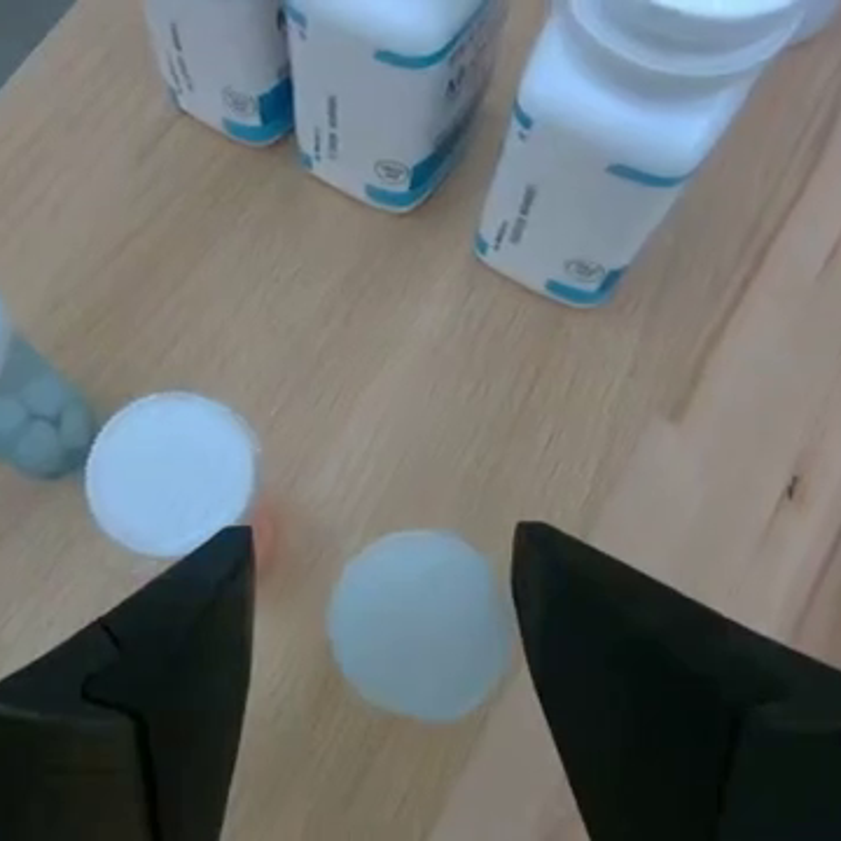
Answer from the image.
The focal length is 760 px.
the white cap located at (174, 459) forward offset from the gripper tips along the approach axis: 0.8 cm
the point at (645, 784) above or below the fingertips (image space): below
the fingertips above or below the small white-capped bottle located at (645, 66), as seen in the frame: below
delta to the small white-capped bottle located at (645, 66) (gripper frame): 4.3 cm right, 6.9 cm up and 3.7 cm forward
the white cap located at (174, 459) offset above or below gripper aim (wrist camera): 1.3 cm up
